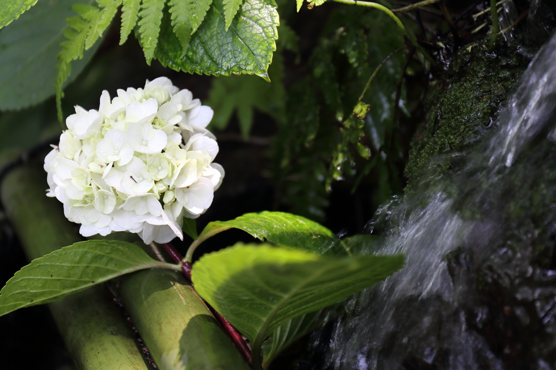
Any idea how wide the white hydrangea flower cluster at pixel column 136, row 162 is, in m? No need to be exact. Just about 0.14 m.
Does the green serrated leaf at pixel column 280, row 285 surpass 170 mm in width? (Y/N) N.
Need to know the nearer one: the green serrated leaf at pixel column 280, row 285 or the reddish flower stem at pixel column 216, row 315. Pretty sure it's the green serrated leaf.
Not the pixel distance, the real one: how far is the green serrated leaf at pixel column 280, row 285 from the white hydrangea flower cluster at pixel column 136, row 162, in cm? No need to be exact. Somewhere around 15 cm.
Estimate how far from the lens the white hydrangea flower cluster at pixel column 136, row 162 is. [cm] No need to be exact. Maybe 35 cm.
